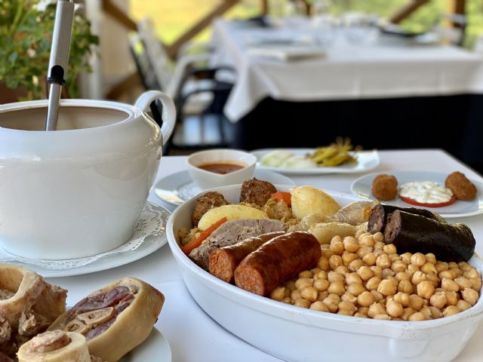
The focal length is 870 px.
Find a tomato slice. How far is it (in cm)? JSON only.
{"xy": [429, 204], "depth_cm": 113.9}
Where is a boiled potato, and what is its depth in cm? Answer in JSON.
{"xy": [229, 214], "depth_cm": 98.2}
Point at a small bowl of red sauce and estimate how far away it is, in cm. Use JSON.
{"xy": [220, 167], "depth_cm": 119.3}
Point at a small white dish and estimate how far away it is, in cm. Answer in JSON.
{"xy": [189, 189], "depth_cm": 118.6}
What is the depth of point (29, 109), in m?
1.00
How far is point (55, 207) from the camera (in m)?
0.92
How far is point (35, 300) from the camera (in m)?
0.81
